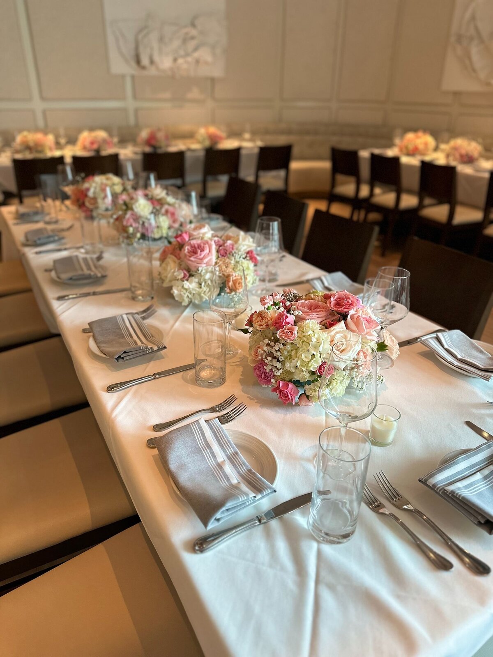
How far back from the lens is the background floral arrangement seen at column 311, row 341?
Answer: Approx. 106.4 cm
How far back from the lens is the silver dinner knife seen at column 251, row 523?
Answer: Approx. 90.6 cm
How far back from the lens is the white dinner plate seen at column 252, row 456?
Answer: Approx. 104.3 cm
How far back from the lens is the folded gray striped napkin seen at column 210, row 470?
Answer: Approx. 97.4 cm
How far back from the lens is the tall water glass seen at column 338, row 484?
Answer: Approx. 93.5 cm
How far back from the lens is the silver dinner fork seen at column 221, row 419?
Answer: Approx. 110.4 cm
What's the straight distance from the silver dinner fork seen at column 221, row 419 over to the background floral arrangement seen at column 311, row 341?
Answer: Approx. 19.9 cm
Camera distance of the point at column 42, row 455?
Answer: Approx. 136.4 cm
